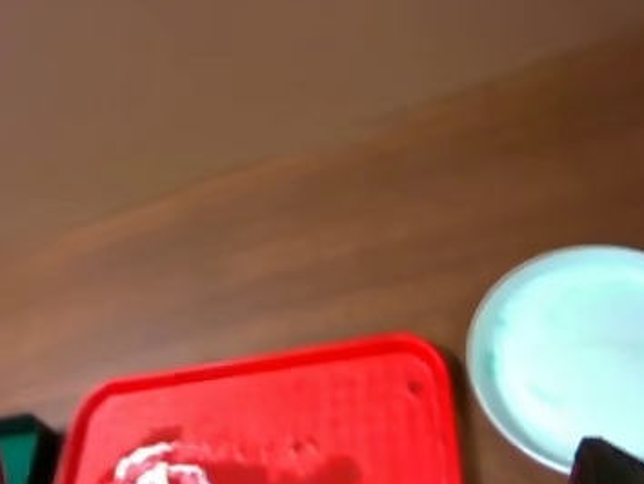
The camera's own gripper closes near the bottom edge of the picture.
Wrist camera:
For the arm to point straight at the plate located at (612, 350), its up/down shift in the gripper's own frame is 7.5 inches down.
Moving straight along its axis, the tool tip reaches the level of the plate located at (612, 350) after 12.3 inches.
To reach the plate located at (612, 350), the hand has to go right.
